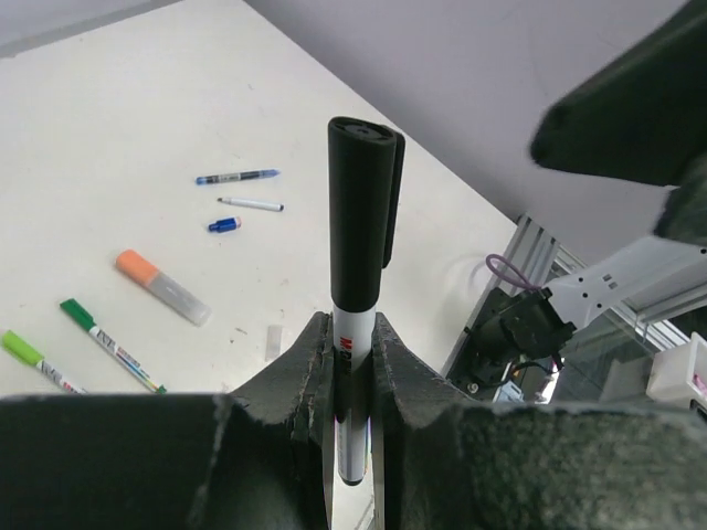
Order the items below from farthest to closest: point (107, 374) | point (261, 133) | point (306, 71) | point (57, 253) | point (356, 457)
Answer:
point (306, 71) → point (261, 133) → point (57, 253) → point (107, 374) → point (356, 457)

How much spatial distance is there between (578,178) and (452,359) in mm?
392

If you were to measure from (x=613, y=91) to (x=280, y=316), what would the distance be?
46.7 centimetres

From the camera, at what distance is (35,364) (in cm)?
40.9

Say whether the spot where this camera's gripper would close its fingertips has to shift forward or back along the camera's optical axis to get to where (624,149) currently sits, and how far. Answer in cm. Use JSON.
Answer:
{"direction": "back", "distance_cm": 3.4}

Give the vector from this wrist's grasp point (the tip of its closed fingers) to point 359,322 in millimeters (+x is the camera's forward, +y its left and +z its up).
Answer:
(-45, -1, 5)

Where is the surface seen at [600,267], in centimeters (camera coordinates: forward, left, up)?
(48.2, -27.6, 0.2)

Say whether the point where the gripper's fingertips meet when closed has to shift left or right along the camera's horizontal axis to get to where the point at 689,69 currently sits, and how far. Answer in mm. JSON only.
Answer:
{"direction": "right", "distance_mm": 83}

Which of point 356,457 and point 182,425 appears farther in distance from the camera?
point 356,457

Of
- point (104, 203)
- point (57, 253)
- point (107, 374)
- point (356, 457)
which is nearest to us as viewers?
point (356, 457)

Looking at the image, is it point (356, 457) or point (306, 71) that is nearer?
point (356, 457)

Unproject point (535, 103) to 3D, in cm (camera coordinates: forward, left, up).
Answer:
(68.8, -29.0, 26.6)

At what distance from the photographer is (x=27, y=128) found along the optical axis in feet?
1.71

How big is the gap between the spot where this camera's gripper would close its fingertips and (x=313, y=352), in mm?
48

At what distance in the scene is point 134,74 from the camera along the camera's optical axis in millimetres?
624

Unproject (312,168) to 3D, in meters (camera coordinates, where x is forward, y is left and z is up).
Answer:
(0.666, 0.065, 0.155)

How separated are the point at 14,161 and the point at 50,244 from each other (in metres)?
0.12

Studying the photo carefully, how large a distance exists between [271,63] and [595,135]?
2.436 ft

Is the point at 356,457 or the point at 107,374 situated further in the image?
the point at 107,374

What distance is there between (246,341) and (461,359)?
29.4cm

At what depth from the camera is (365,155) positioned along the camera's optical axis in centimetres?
7.8

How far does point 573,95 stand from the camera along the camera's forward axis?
102 millimetres

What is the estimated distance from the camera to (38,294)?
1.448ft

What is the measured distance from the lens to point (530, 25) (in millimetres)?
626

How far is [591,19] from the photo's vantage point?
0.58m

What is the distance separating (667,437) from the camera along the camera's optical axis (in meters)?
0.03

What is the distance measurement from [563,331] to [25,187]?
0.64 m
